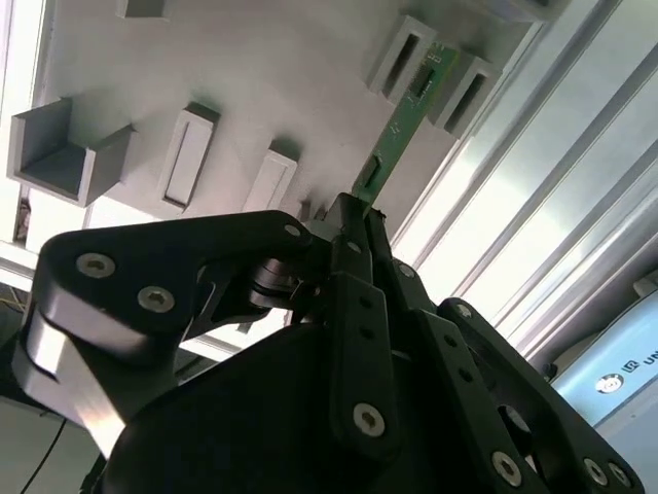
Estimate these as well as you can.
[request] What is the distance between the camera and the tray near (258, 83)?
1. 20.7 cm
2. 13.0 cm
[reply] 1. 20.7 cm
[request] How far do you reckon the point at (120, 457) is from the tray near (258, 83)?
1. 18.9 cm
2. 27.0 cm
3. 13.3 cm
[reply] 1. 18.9 cm
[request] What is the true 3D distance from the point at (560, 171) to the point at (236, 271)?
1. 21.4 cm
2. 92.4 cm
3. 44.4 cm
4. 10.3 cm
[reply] 1. 21.4 cm
